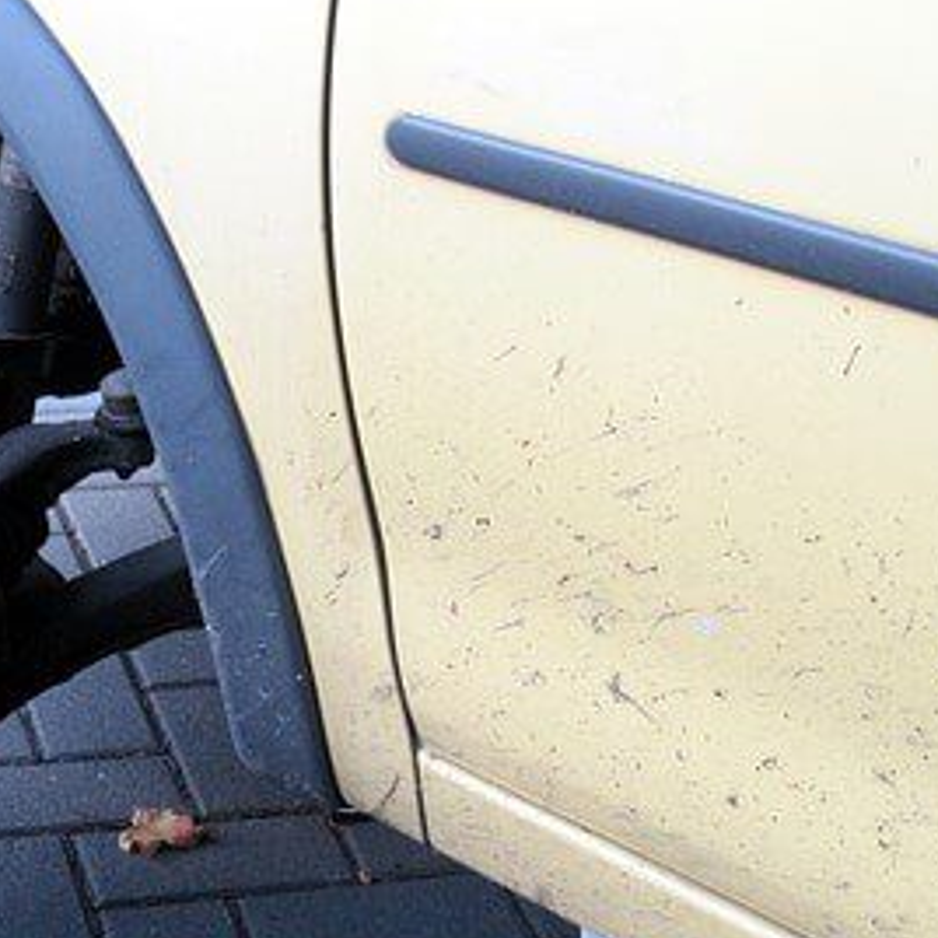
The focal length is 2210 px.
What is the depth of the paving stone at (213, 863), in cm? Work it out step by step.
Edges: (83, 872), (342, 848)
Actual size: about 32.5 cm
Size in the image = sqrt((342 - 83)^2 + (872 - 848)^2) = 260 px
Distance = focal length * actual size / size in the image = 2210 * 32.5 / 260 = 276.2 cm
